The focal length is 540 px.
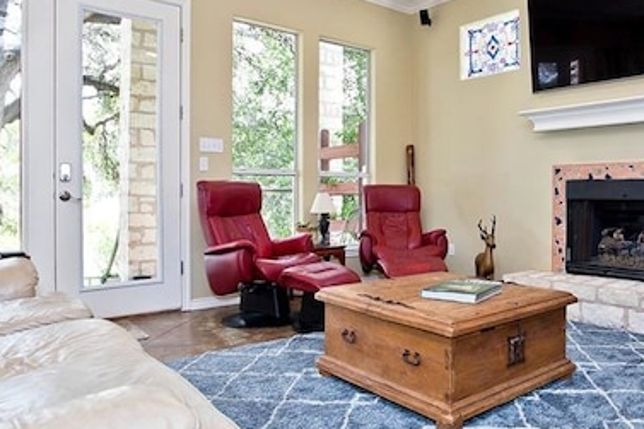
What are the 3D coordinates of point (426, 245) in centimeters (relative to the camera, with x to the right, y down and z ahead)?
(90, 26, 451)

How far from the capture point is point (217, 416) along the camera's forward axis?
125cm

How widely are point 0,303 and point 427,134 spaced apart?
4.18 m

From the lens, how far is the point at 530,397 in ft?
7.44

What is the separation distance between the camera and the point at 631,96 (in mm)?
3699

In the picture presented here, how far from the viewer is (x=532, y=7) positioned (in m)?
4.31

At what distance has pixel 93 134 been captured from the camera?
13.5ft

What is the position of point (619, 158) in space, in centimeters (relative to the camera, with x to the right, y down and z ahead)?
(230, -43, 385)

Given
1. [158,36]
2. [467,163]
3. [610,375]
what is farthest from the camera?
[467,163]

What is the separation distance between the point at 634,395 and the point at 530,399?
476mm

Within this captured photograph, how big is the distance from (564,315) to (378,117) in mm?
3429

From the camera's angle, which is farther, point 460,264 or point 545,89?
point 460,264

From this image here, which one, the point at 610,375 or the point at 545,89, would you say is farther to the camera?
the point at 545,89

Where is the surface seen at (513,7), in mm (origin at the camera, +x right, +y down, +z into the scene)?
(1742, -1884, 4579)

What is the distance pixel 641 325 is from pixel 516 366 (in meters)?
1.52

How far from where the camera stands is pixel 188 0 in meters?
4.35

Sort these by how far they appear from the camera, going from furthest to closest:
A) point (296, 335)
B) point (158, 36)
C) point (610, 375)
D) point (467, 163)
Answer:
point (467, 163), point (158, 36), point (296, 335), point (610, 375)

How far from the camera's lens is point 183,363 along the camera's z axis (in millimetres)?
3066

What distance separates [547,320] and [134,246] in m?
3.09

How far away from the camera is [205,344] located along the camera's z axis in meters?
3.45

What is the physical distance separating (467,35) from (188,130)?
2819mm

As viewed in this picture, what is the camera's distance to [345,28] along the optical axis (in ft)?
17.1

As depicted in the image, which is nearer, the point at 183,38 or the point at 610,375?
the point at 610,375
